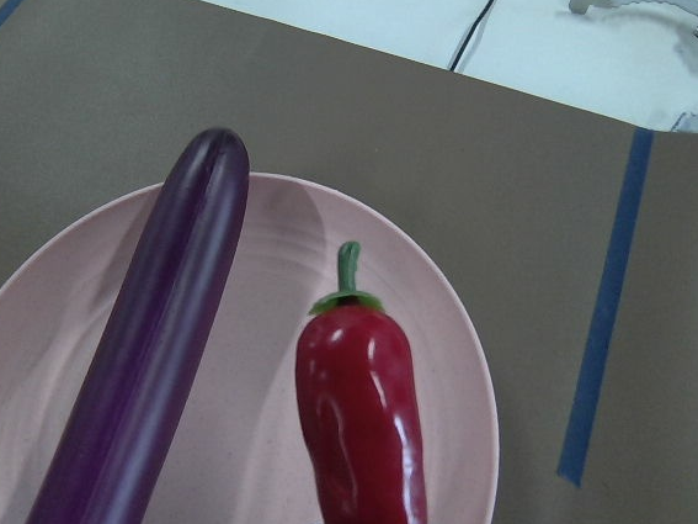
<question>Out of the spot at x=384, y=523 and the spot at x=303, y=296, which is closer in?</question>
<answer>spot at x=384, y=523</answer>
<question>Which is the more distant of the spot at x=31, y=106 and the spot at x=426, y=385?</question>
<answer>spot at x=31, y=106</answer>
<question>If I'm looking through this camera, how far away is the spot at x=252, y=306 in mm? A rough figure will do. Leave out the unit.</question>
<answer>268</answer>
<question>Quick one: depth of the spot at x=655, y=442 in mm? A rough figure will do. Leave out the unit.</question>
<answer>247</answer>
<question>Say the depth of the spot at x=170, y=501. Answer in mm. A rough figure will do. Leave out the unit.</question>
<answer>235</answer>
